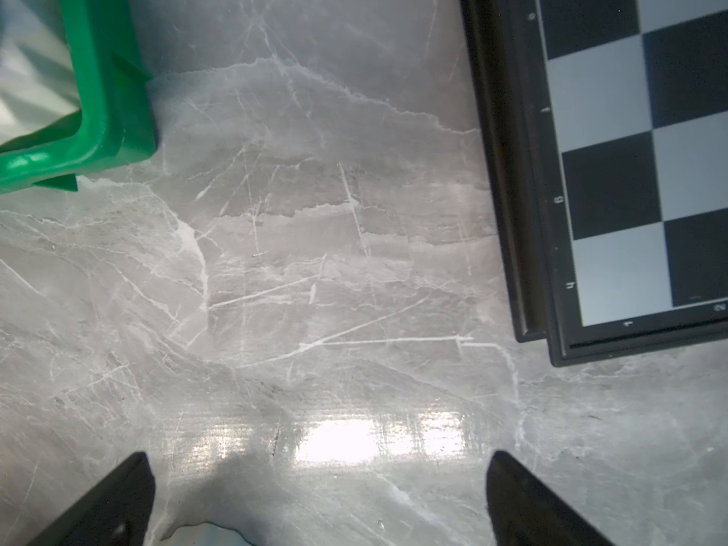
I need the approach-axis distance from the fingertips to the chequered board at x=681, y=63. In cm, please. Around 9.6 cm to go.
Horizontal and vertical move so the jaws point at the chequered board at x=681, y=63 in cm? Shift it 14.4 cm to the right and 9.9 cm up.
